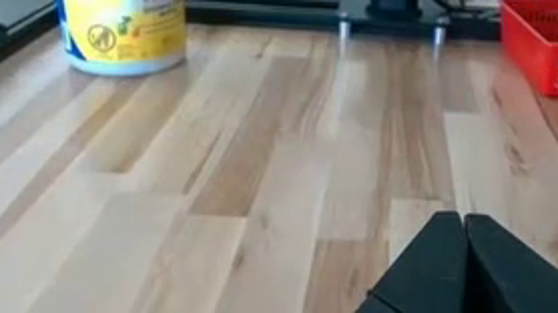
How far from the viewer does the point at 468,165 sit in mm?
461

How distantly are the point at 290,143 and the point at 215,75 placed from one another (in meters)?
0.15

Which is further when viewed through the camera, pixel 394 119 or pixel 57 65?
pixel 57 65

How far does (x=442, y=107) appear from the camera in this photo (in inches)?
21.76

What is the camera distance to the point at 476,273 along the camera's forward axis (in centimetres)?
8.3

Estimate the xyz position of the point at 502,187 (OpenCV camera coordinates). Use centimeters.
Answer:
(15.5, 2.2, 43.3)

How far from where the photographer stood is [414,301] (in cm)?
7.1

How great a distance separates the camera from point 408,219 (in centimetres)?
40.5

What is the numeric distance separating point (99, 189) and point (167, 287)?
0.383ft

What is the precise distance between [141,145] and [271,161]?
0.323 ft

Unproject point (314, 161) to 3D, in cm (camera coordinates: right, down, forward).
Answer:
(2.7, 0.4, 47.6)

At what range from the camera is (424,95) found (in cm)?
57.6

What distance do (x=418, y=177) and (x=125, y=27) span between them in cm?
29.8

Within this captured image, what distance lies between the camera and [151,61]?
0.62 m

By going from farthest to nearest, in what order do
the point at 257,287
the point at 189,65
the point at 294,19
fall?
1. the point at 294,19
2. the point at 189,65
3. the point at 257,287

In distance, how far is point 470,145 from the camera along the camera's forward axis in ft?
1.61

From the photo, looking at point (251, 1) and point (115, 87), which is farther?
point (251, 1)

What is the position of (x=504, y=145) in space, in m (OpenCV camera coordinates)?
(0.176, -0.008, 0.488)

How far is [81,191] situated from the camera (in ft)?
1.48

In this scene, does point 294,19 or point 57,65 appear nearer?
point 57,65

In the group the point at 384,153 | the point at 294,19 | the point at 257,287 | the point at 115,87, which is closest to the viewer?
the point at 257,287

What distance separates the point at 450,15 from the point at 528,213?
0.37 metres

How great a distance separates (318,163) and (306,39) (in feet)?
0.90
